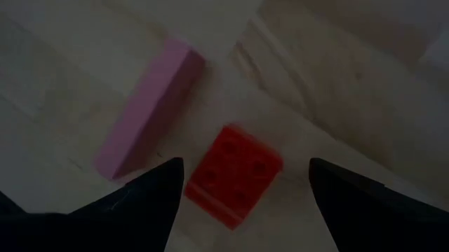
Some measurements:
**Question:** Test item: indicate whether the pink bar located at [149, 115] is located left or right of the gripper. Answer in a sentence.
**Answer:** To line up with the pink bar located at [149, 115], the gripper must shift left.

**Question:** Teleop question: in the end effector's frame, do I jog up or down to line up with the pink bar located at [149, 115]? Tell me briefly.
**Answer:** Go up.

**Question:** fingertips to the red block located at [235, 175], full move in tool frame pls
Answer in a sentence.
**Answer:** I can touch the red block located at [235, 175] with my fingertips by moving 0.6 cm to the left, 0.4 cm down and 0.2 cm back.

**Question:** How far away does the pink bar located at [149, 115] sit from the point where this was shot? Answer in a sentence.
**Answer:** By my estimate, the pink bar located at [149, 115] is 10.8 cm from the camera.

